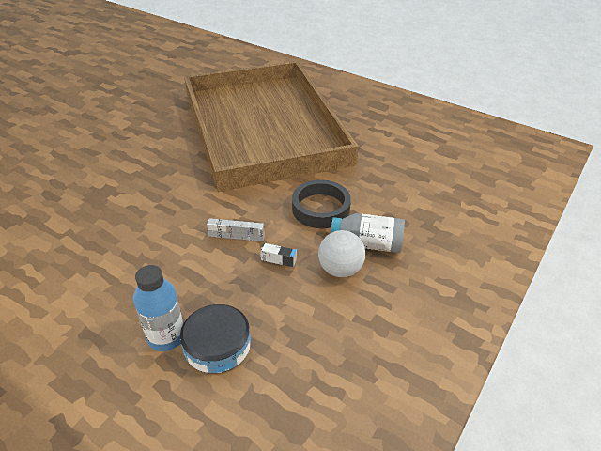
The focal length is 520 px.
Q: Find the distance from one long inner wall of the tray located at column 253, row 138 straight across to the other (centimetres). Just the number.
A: 24.0
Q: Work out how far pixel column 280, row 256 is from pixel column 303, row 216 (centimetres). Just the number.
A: 9.5
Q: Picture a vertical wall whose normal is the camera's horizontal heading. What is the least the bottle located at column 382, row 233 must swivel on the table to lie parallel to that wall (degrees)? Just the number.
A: 11
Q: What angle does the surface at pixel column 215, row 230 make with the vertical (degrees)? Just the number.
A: 0
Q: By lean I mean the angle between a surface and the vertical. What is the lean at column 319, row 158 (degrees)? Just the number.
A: 1
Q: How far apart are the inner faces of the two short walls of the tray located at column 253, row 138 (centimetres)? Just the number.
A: 34.3
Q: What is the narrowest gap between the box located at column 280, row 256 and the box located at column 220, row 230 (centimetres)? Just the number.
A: 2.5
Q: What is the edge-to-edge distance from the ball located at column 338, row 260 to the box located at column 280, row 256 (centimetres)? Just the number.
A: 3.5
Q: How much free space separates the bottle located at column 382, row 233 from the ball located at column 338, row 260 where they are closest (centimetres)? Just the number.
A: 0.5
